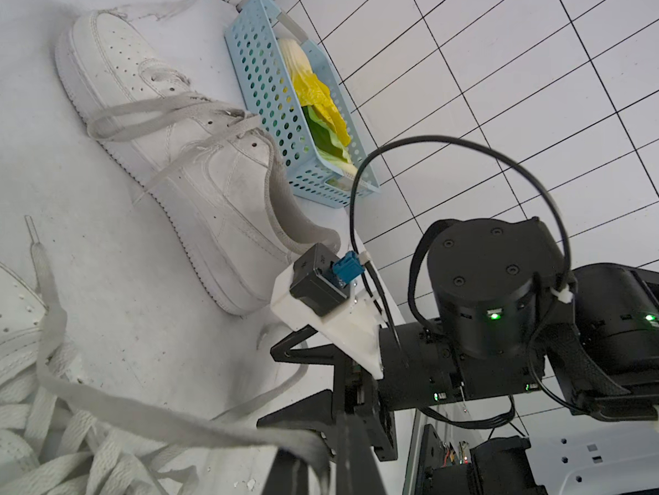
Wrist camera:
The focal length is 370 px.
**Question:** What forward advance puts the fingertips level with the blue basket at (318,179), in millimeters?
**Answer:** 410 millimeters.

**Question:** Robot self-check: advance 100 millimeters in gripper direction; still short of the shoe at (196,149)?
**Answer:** Yes.

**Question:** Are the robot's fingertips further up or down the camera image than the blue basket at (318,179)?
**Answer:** Down.

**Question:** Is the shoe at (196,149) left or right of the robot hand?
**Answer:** Left.

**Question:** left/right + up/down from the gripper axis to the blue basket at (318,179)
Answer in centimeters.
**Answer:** Right: 2.3 centimeters, down: 7.9 centimeters.

